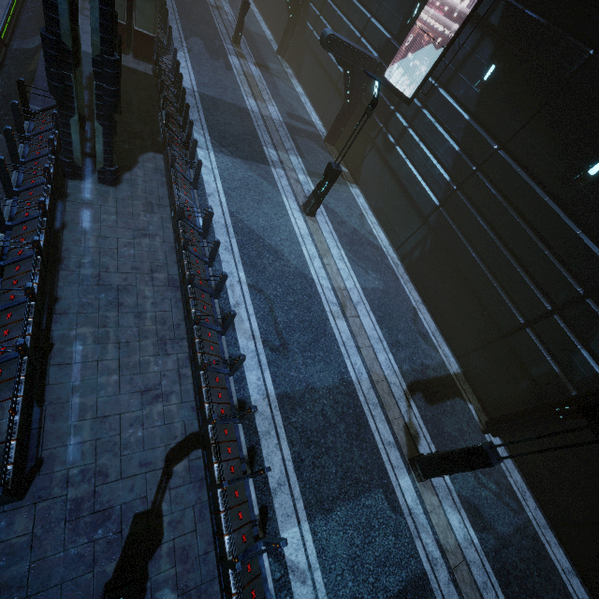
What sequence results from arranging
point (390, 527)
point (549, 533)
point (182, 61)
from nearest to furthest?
point (390, 527), point (549, 533), point (182, 61)

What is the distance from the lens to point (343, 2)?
1861cm

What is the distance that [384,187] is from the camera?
1619 cm

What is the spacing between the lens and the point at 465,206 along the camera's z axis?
12258 mm

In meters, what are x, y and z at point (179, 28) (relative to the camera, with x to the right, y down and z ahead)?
(-7.52, -16.93, 18.72)

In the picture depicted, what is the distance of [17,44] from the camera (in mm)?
12719

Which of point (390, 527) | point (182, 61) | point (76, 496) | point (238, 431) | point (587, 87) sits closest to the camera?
point (76, 496)

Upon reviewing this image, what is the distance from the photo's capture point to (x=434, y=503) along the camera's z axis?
8547mm

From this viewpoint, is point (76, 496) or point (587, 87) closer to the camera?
point (76, 496)

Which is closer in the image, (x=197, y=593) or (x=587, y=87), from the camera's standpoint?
(x=197, y=593)

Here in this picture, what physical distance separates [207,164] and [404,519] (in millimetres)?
13976

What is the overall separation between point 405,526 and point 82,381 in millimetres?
8615

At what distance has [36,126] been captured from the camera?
906 centimetres

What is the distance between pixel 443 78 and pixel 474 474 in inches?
628

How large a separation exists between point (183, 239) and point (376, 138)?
1332 centimetres

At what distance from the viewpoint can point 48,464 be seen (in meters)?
5.46

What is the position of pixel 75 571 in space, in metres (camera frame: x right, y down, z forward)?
(-3.68, 4.46, 4.92)

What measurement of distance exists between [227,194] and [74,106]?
17.4 feet

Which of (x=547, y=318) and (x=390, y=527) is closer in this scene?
(x=390, y=527)

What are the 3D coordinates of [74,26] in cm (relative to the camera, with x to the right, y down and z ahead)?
(-612, -742, 815)

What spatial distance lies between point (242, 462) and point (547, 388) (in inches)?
397

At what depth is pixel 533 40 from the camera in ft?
33.7

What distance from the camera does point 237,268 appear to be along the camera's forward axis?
10.1 meters
